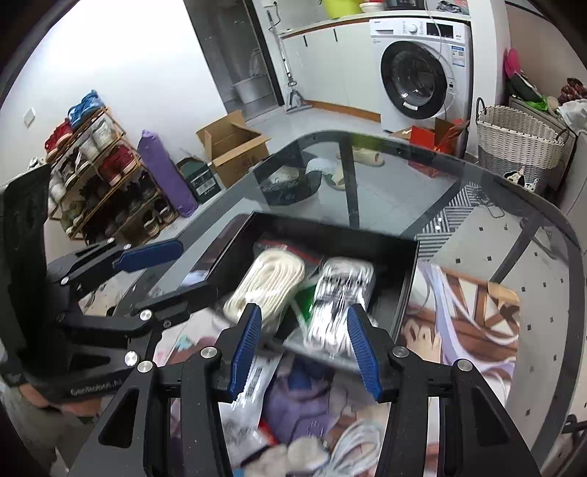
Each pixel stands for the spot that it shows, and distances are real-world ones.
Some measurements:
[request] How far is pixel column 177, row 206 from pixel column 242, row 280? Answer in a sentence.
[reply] Pixel column 242, row 280 lies at a distance from pixel column 177, row 206 of about 1.184 m.
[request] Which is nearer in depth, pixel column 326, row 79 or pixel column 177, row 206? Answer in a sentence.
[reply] In the comparison between pixel column 326, row 79 and pixel column 177, row 206, the closer to the camera is pixel column 177, row 206.
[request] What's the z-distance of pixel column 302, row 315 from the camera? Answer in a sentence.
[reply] The estimated depth of pixel column 302, row 315 from the camera is 0.226 m.
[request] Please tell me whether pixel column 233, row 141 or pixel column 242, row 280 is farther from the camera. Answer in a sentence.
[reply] Comparing pixel column 242, row 280 and pixel column 233, row 141, the more distant object is pixel column 233, row 141.
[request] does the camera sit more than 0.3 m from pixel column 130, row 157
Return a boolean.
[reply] True
